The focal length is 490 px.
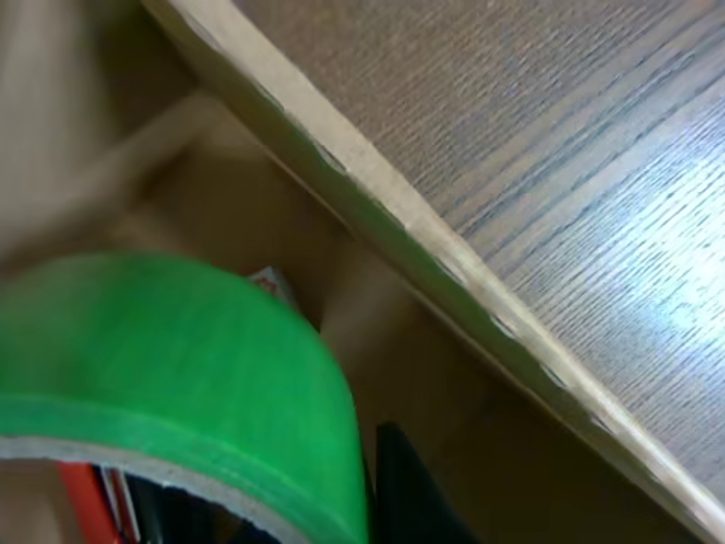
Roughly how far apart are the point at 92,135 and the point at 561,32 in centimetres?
15.4

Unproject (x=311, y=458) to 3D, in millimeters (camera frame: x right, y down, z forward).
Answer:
(-7, 26, 68)

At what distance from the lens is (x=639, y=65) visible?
16.5 cm

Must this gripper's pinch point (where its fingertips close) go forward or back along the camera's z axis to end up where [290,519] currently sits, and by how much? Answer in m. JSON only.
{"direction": "back", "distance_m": 0.037}

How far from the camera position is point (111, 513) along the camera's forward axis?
13.9 centimetres

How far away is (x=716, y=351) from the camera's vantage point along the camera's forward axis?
17.8 cm

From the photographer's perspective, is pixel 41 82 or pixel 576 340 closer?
pixel 41 82

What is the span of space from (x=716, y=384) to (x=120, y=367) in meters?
0.20

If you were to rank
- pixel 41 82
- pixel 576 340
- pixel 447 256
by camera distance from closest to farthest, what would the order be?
pixel 447 256 → pixel 41 82 → pixel 576 340

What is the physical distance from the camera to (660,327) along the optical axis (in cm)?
17.5

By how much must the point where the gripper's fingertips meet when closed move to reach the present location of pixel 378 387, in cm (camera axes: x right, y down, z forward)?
(0.7, 0.5, 7.2)

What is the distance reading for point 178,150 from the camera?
0.15 m

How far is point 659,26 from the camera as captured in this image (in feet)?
0.54

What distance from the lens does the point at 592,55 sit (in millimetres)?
163

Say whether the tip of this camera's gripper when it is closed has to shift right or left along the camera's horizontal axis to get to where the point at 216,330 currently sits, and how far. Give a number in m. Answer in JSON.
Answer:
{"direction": "left", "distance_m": 0.022}

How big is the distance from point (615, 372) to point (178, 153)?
0.17 metres

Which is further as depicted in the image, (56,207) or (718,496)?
(718,496)

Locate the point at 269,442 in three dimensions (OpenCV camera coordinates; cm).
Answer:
(-1.2, 2.2, 6.5)

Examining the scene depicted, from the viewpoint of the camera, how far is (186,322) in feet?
0.25

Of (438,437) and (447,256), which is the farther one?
(438,437)

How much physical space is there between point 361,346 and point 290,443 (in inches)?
3.89

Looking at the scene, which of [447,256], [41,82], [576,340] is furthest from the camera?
[576,340]

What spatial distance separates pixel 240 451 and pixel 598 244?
0.15 metres

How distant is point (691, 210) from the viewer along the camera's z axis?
17.1 cm

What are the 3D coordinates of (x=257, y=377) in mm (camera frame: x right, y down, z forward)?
(-16, 16, 75)

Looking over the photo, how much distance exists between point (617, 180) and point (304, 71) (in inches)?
4.37

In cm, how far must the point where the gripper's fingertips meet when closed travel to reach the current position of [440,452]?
8.6
